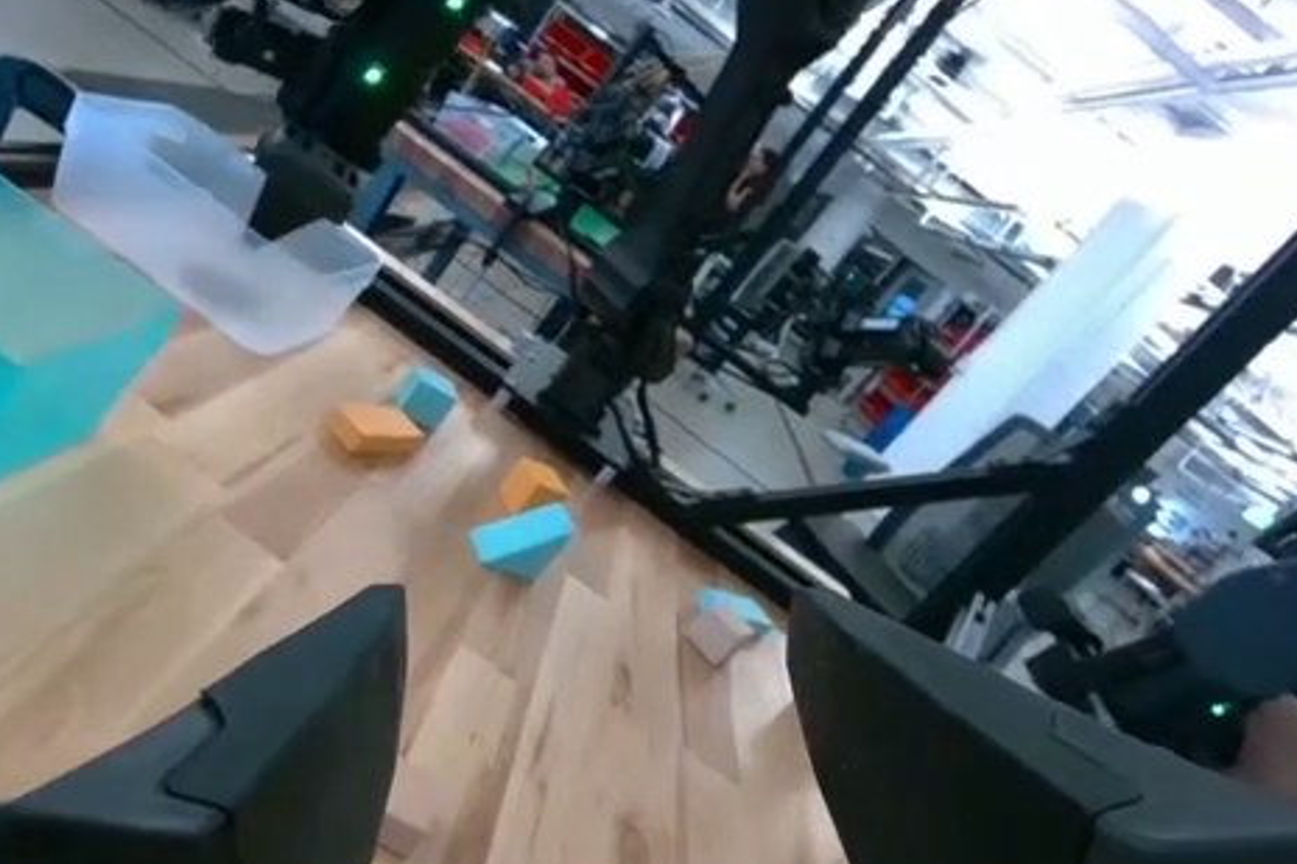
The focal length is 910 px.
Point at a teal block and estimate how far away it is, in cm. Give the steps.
Pixel: (515, 541)
Endpoints: (483, 560), (573, 530)
Span in pixels = √((573 − 483)² + (560 − 530)²) = 95 px
Real span ≈ 5.6 cm
Distance = focal length × real span / span in pixels = 910 × 5.6 / 95 = 53.6 cm
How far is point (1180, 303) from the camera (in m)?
3.414
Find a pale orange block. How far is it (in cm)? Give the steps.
Pixel: (417, 812)
Endpoints: (400, 856), (428, 771)
Span in pixels = √((428 − 400)² + (856 − 771)²) = 89 px
Real span ≈ 3.2 cm
Distance = focal length × real span / span in pixels = 910 × 3.2 / 89 = 32.7 cm
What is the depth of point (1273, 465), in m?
3.744
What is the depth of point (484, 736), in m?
0.393
